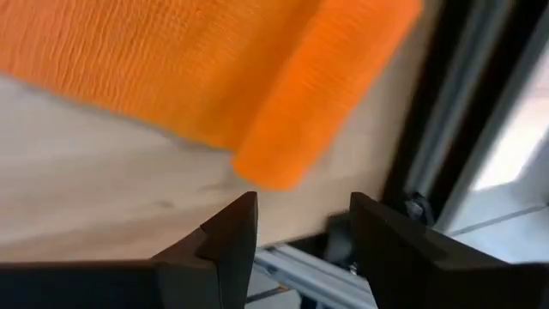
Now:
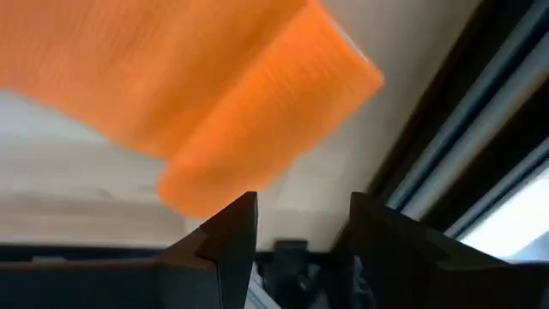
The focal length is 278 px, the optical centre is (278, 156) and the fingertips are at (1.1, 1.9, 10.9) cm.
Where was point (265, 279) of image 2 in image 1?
[323, 259]
